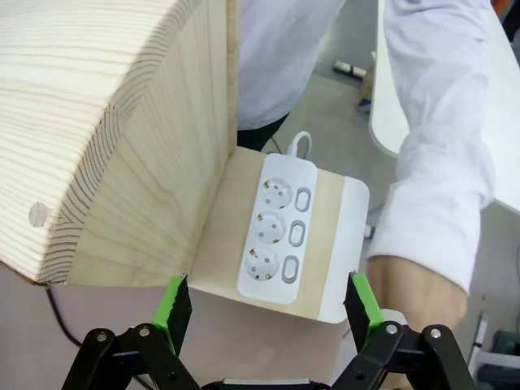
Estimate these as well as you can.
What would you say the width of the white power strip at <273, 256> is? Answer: 6.7 cm
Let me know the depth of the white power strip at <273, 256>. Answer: 32.4 cm
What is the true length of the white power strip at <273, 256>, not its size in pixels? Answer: 17.4 cm
